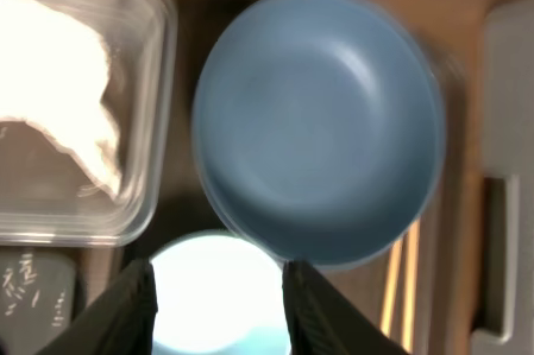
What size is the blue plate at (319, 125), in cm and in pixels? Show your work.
True size ≈ 19.7 cm
Edge pixels: (254, 239), (385, 13)
Size in pixels = sqrt((385 - 254)^2 + (239 - 13)^2) = 261 px
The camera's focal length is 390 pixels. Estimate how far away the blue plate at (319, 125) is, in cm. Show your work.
Depth = focal length * true size / size in pixels = 390 * 19.7 / 261 = 29.4 cm
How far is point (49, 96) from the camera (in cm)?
25.0
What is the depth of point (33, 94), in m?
0.249
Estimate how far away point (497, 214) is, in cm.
35.9
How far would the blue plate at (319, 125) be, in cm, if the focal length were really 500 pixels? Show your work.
Depth = focal length * true size / size in pixels = 500 * 19.7 / 261 = 37.7 cm
